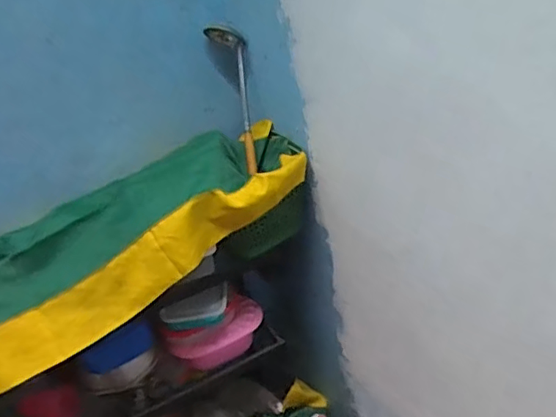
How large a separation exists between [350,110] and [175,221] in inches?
14.26

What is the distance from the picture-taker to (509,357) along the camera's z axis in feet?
2.675

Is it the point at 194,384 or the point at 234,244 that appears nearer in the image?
the point at 234,244

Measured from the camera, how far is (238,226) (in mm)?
1062

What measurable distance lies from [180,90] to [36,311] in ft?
2.380

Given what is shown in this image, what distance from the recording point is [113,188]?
1091 millimetres

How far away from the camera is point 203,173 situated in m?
1.129

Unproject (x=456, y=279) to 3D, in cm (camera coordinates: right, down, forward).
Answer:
(27.7, 11.0, 88.2)

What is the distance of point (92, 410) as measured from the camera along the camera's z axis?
122.8 cm

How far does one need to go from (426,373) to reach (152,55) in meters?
0.959

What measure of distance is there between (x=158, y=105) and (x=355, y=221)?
0.740m

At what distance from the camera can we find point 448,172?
0.860 metres

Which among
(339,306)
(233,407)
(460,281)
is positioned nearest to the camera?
(460,281)

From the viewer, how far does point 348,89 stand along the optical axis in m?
0.987

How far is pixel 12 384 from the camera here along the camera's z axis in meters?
0.963

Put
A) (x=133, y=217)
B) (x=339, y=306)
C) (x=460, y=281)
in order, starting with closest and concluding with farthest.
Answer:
(x=460, y=281) < (x=133, y=217) < (x=339, y=306)

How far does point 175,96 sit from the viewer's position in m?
1.530

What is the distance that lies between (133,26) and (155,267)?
0.625 metres

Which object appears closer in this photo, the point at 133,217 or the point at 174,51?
the point at 133,217

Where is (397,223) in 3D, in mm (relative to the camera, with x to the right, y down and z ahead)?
(207, 25, 984)

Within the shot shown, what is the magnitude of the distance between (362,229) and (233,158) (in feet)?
0.948

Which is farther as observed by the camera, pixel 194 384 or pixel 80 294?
pixel 194 384

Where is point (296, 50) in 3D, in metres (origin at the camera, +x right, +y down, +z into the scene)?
(0.034, -0.284, 1.021)
